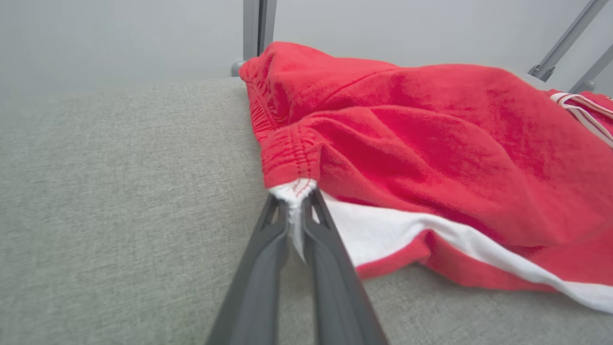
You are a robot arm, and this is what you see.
Question: How far is the surface at x=35, y=283 located from the surface at x=100, y=71? (Unit: mm) Number only.
Answer: 471

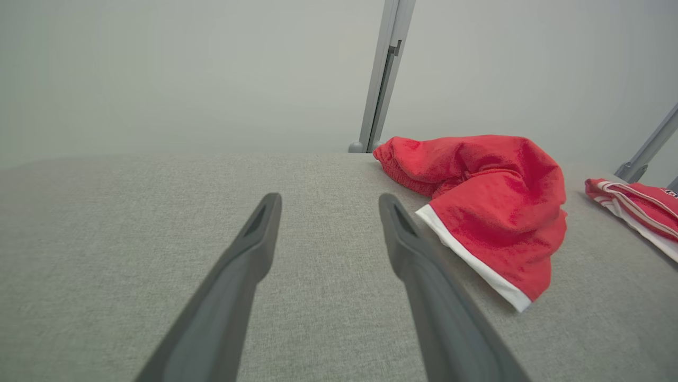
Question: How far is the surface at x=108, y=313 located from the surface at x=180, y=62? (Unit: mm) Number only.
Answer: 525

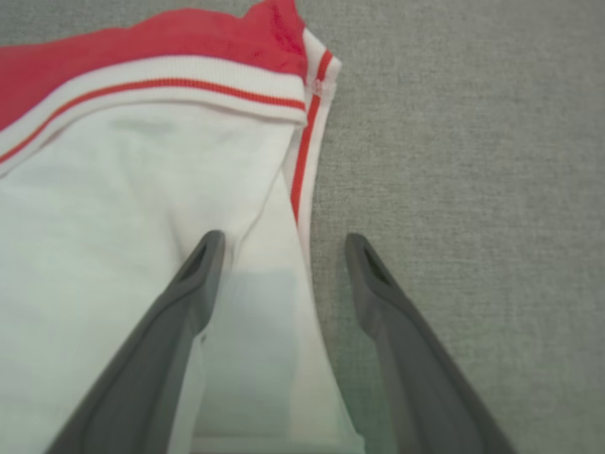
Question: How far is the surface at x=538, y=366 located from the surface at x=488, y=362? (Unit: mm) Number only.
Answer: 19

